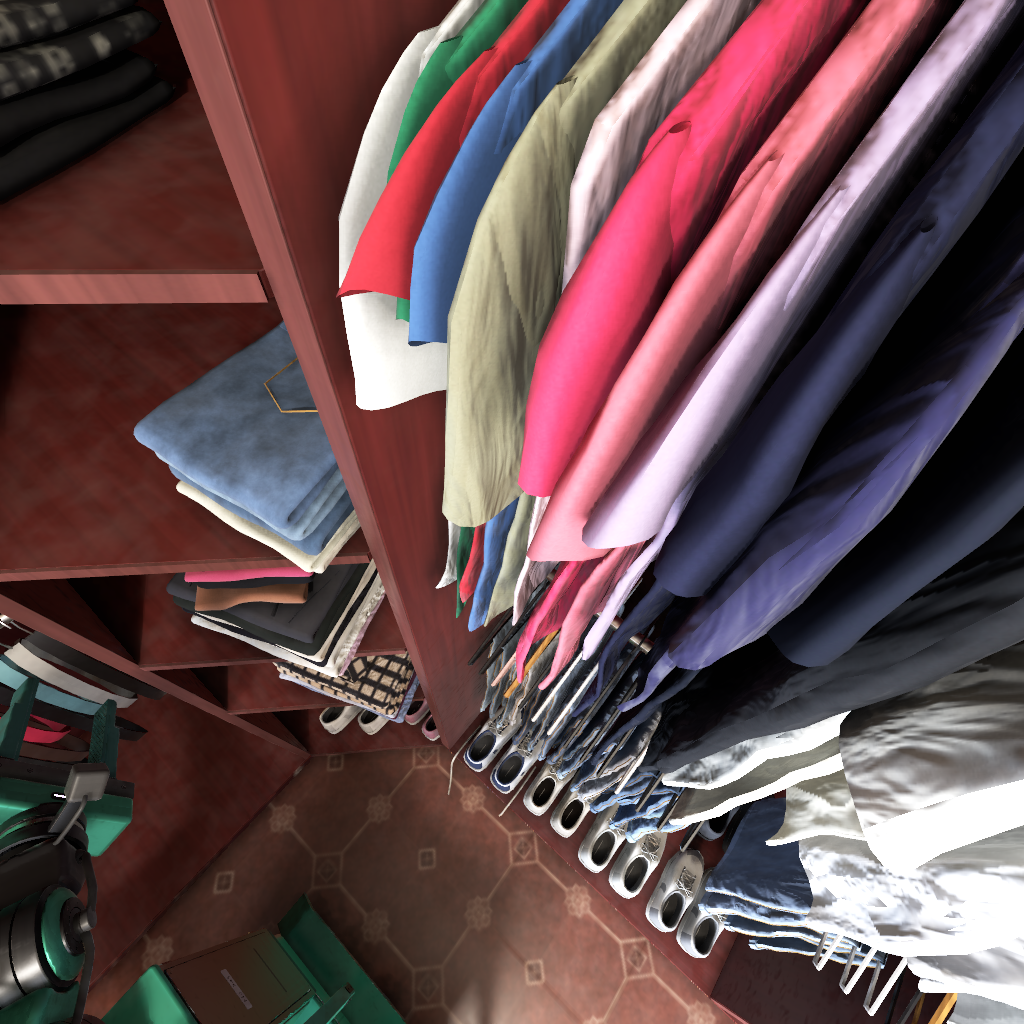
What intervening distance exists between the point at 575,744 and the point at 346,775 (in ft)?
2.85

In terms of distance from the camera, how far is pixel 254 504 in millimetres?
475

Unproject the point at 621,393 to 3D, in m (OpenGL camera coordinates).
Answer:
(0.043, 0.047, -0.206)

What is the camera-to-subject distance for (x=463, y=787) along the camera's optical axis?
5.623ft

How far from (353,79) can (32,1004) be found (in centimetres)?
59.7

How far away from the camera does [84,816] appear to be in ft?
1.56

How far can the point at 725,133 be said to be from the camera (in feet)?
0.66

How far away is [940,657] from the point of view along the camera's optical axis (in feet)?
0.69

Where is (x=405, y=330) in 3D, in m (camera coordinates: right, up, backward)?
(-0.065, 0.112, -0.322)

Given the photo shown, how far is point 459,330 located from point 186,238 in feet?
0.62

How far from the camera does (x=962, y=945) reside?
1.312ft

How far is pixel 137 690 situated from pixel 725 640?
55.72 inches

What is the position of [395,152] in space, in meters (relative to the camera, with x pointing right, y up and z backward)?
(-0.053, 0.163, -0.237)

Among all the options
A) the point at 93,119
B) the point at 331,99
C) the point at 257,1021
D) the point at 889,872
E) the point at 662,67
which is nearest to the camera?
the point at 662,67

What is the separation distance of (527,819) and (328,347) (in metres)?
1.66

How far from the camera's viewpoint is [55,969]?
36.9 centimetres

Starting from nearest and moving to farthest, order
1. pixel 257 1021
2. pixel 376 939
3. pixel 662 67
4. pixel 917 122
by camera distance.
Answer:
1. pixel 917 122
2. pixel 662 67
3. pixel 257 1021
4. pixel 376 939

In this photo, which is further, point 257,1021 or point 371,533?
point 257,1021

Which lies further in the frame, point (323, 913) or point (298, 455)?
point (323, 913)

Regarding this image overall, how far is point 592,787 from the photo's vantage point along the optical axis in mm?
1303

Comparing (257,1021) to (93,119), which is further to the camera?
(257,1021)

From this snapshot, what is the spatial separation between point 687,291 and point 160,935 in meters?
2.10

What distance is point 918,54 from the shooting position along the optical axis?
23.8 centimetres
